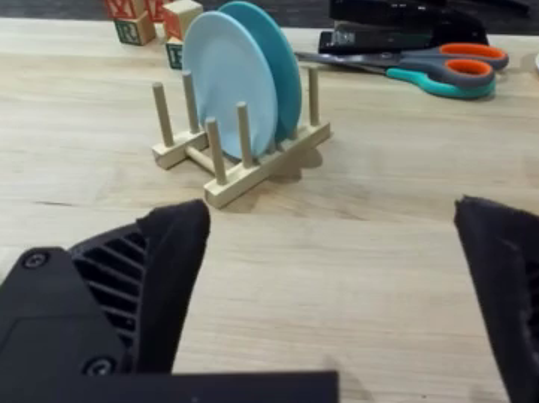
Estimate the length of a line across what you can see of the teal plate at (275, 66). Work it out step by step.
Real size ≈ 10.0 cm
Edges: (244, 2), (297, 129)
Size in pixels = √((297 − 244)² + (129 − 2)²) = 138 px
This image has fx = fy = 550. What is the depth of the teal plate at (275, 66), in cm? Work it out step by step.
Distance = focal length × real size ÷ size in pixels = 550 × 10.0 ÷ 138 = 39.9 cm
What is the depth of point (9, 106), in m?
0.52
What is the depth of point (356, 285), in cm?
35.4
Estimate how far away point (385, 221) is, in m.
0.40
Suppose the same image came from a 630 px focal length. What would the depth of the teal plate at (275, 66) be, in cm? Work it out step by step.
Distance = focal length × real size ÷ size in pixels = 630 × 10.0 ÷ 138 = 45.7 cm
